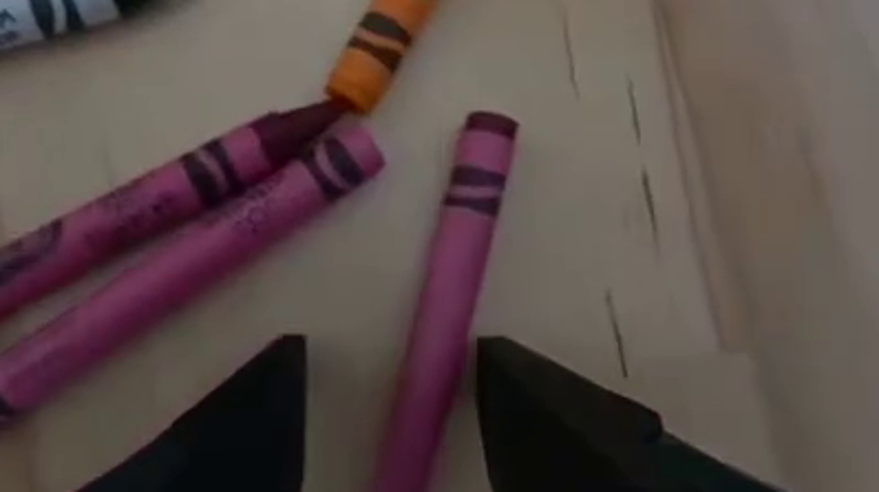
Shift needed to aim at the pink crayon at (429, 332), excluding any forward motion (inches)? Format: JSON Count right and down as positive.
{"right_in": 0.1, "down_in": -0.3}
